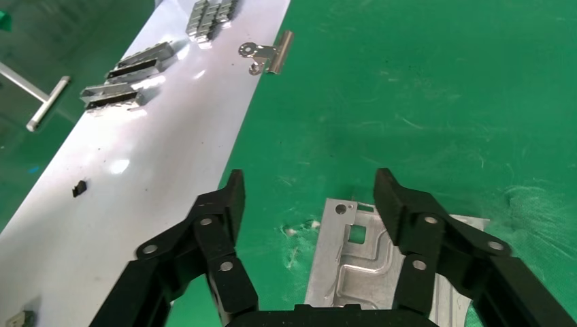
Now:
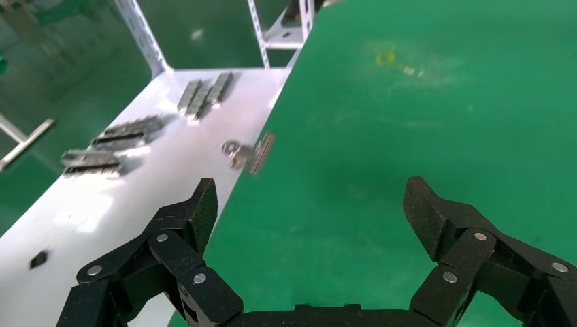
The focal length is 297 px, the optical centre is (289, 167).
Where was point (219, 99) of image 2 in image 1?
[229, 17]
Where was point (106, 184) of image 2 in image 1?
[128, 116]
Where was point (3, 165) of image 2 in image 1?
[33, 125]
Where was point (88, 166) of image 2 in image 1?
[107, 99]
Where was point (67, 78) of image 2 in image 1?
[73, 32]
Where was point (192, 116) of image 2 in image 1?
[203, 37]
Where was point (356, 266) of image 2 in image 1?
[393, 146]
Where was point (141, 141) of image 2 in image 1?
[155, 69]
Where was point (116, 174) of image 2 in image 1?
[135, 104]
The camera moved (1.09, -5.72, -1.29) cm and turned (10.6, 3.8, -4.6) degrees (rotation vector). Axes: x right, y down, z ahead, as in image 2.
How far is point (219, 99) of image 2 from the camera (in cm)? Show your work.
In image 1: (229, 17)
Lens distortion: small
Corrected for the turn = (229, 17) rotated by (-10.6, -3.8, 4.6) degrees = (223, 74)
Shift in y = 74 − 99 = -25 px
Pixels from centre = 74 − 167 = -93 px
Depth = (focal length × move down − pixels from centre × move ahead) / shift = (297 × (-5.72) − (-93) × (-1.29)) / (-25) = (-1698.84 − 119.97) / (-25) = -1818.81 / (-25) = 72.8 cm
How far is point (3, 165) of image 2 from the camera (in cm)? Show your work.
In image 1: (33, 125)
Lens distortion: small
Corrected for the turn = (33, 125) rotated by (-10.6, -3.8, 4.6) degrees = (3, 157)
Shift in y = 157 − 165 = -8 px, too small to triangulate
Depth ≈ 222.8 cm
